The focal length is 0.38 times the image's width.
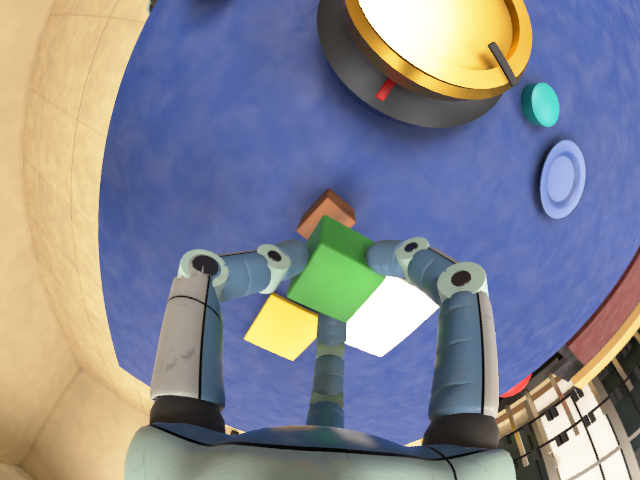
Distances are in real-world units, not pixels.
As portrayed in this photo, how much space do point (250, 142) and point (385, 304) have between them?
10.85 inches

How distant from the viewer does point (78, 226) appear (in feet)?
4.144

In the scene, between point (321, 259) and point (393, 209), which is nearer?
point (321, 259)

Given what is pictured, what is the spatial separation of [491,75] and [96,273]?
2.485 meters

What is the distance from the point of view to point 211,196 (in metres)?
0.284

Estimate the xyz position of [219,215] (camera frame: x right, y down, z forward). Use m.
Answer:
(-0.129, -0.032, 0.295)

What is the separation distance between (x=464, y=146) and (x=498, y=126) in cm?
5.7

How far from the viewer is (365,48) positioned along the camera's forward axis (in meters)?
0.129

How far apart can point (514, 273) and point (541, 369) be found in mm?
2756

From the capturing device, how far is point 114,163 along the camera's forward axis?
0.267 m

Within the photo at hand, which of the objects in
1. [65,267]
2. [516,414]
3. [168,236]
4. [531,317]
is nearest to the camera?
[168,236]

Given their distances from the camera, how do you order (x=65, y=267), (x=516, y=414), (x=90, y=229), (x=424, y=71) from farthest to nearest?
(x=516, y=414)
(x=65, y=267)
(x=90, y=229)
(x=424, y=71)

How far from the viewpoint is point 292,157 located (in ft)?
0.842

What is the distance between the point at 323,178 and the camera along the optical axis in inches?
10.44

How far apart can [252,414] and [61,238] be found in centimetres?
239.7

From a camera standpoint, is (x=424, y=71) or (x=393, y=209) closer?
(x=424, y=71)

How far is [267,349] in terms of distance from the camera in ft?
1.308

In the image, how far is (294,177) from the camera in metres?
0.267

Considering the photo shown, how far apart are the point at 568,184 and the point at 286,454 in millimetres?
439

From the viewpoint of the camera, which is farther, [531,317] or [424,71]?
[531,317]

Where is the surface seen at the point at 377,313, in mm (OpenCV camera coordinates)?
(84, 107, 339)

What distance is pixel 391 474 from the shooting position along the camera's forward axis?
1.8cm

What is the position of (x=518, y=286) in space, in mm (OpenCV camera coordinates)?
(336, 79, 312)
